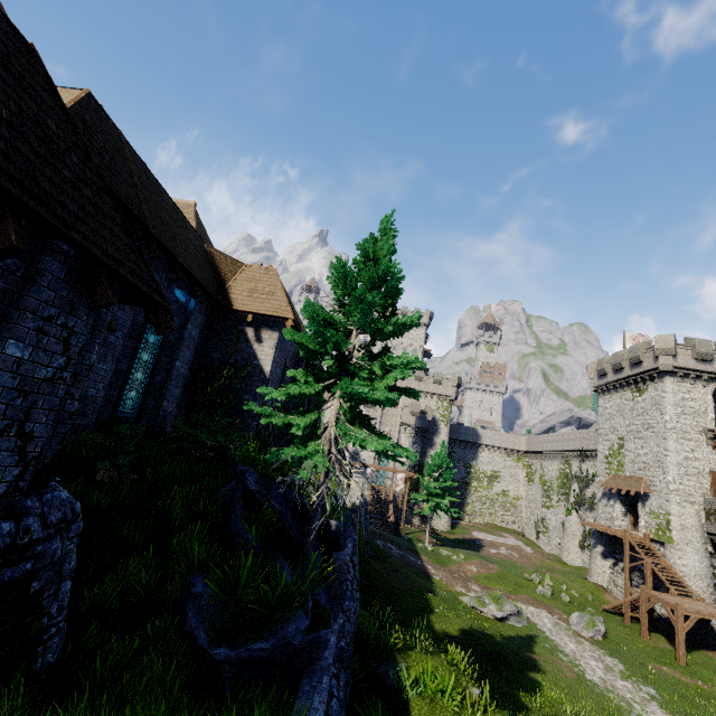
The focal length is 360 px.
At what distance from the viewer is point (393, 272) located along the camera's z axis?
9969mm

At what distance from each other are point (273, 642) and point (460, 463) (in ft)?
204

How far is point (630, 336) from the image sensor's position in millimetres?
40406

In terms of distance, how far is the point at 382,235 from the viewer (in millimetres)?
11188

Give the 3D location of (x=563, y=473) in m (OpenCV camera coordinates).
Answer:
(28.82, 16.25, 50.25)

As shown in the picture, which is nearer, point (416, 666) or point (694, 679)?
point (416, 666)

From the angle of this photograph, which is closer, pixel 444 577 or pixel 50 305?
pixel 50 305

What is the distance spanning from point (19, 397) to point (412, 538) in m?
42.2

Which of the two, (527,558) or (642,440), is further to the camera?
(527,558)

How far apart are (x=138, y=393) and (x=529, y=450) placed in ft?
206

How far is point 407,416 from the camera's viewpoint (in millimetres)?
53344

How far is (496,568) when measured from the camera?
112 feet

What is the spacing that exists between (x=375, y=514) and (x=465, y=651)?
83.6 ft

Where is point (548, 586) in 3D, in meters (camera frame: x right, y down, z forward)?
(16.54, 19.84, 31.05)

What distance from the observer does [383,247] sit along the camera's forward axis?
35.3 feet

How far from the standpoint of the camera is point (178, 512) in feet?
27.7

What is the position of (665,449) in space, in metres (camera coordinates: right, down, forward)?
(25.73, 7.64, 30.00)

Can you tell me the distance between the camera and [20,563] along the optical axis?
14.9 ft

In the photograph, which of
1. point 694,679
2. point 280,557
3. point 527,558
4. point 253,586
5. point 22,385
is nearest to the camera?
point 22,385

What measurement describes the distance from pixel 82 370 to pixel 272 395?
15.8 feet

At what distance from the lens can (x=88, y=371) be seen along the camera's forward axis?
5727 millimetres

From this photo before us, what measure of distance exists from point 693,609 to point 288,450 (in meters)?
29.5

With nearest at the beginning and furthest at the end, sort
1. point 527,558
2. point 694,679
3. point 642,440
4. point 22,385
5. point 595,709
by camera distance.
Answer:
point 22,385, point 595,709, point 694,679, point 642,440, point 527,558
